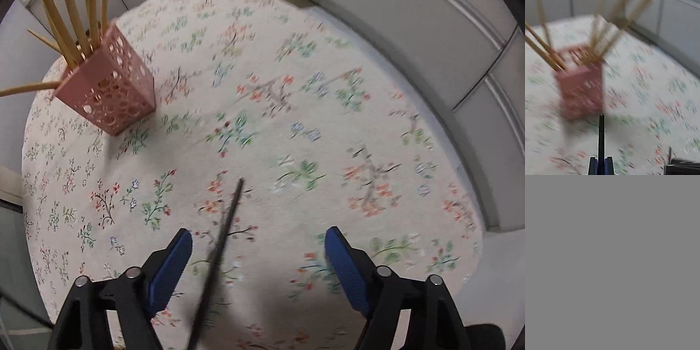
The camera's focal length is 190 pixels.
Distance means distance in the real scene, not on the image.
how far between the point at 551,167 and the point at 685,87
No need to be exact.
30 cm

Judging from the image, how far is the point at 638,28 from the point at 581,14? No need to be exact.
40 cm

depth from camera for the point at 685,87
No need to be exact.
38 cm

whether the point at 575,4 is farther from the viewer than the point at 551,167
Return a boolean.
True

